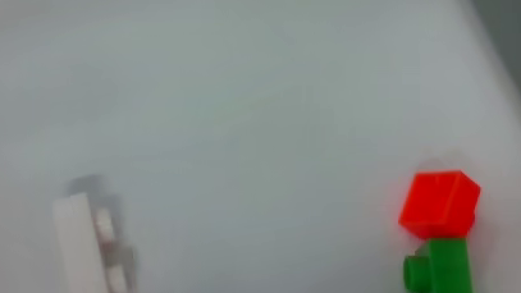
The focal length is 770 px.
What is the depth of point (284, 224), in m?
0.21
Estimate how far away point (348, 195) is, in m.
0.21
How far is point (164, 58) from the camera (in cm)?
23.0
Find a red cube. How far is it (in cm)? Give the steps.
Pixel: (440, 204)
Opposite edges: (403, 205), (476, 205)
Size in pixels = 476 - 403 = 73 px
Real size ≈ 1.8 cm
Depth = focal length · real size / size in pixels = 770 · 1.8 / 73 = 19.0 cm
